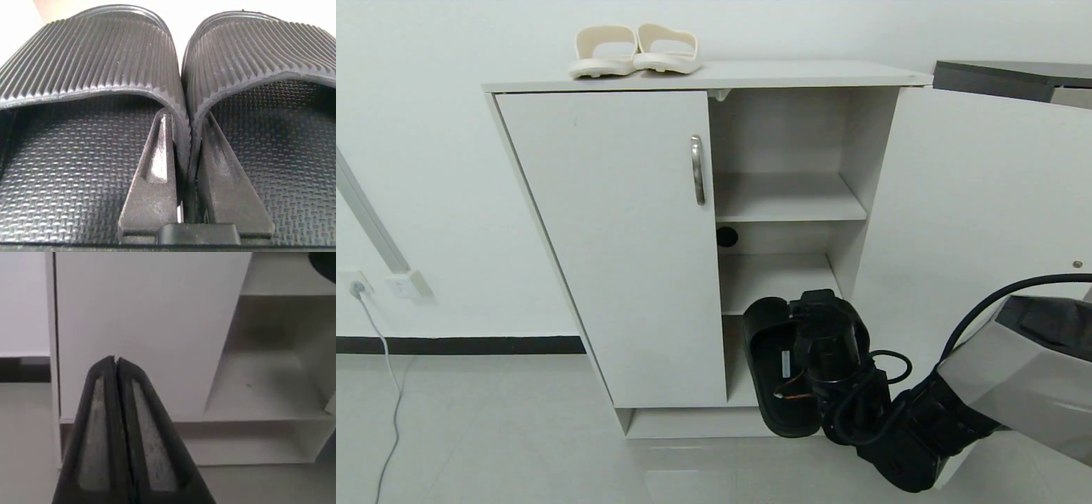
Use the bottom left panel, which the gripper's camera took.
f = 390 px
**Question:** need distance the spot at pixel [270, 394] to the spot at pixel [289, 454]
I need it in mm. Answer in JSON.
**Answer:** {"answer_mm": 173}

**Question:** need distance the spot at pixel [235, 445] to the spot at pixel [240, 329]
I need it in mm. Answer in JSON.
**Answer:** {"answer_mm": 262}

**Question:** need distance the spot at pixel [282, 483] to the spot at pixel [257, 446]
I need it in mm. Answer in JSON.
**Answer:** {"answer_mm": 87}

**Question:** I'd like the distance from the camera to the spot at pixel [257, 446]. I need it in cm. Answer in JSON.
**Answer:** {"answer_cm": 90.2}

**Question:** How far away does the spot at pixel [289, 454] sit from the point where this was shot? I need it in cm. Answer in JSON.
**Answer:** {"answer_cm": 91.2}

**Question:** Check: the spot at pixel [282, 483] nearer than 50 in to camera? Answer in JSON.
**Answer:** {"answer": true}

